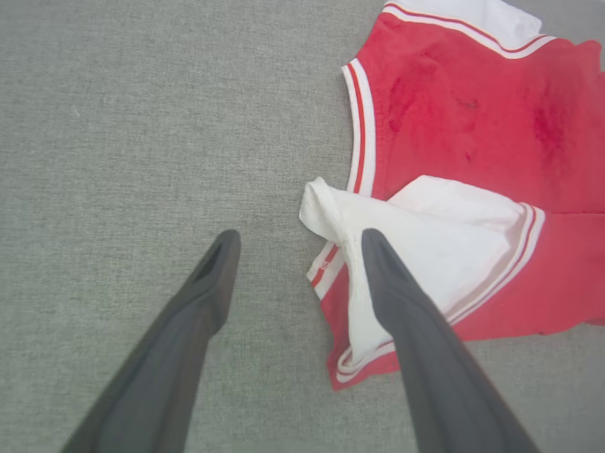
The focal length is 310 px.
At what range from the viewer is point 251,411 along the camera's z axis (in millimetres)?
166

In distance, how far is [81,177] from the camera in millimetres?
176

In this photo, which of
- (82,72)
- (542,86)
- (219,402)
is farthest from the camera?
(542,86)

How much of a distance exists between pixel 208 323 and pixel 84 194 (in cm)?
14.2

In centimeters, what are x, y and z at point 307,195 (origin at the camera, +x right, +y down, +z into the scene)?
(0.3, -1.9, 18.3)

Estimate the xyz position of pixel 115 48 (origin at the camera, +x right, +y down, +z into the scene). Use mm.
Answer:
(-125, -118, 201)

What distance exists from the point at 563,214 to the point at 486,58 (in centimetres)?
13.7

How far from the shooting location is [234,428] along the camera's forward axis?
164 mm

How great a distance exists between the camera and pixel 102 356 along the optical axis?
157mm

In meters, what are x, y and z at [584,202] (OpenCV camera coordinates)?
(0.223, -0.019, 0.232)

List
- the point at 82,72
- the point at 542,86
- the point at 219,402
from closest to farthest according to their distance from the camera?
the point at 219,402 → the point at 82,72 → the point at 542,86

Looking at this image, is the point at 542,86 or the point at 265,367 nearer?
the point at 265,367

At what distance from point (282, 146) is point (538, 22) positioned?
0.992 feet

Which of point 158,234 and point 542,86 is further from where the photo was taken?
point 542,86

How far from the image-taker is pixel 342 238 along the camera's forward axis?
0.16 metres

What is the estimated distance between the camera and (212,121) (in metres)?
0.20

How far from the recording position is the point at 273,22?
228 millimetres

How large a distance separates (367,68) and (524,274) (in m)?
0.17

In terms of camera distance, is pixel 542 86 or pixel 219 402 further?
pixel 542 86

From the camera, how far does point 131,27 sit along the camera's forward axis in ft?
0.68

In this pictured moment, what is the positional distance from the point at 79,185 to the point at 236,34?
14.7 cm

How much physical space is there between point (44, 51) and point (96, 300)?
0.17 meters

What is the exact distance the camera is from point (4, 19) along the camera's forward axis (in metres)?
0.20
